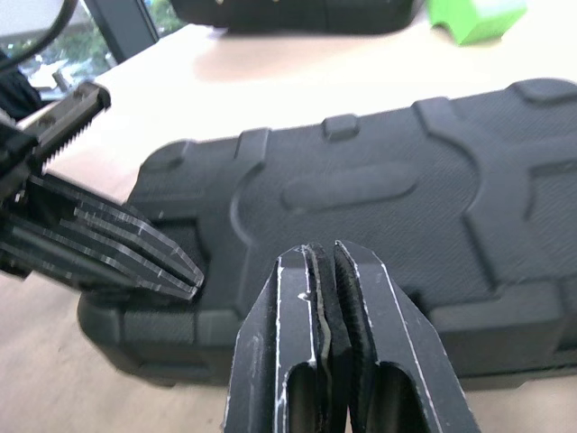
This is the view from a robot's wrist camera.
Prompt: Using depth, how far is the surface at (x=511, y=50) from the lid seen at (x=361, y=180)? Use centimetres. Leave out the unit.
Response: 27.2

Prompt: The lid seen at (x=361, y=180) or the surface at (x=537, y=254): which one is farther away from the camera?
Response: lid seen at (x=361, y=180)

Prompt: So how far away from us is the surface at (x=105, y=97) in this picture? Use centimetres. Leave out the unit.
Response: 17.1

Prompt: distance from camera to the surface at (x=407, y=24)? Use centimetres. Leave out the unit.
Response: 38.7

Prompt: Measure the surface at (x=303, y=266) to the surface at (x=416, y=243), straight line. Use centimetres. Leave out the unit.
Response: 6.2

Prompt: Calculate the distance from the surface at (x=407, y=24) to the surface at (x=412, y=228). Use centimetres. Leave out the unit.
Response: 34.9

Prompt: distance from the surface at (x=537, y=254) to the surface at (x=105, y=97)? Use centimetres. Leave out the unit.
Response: 18.8

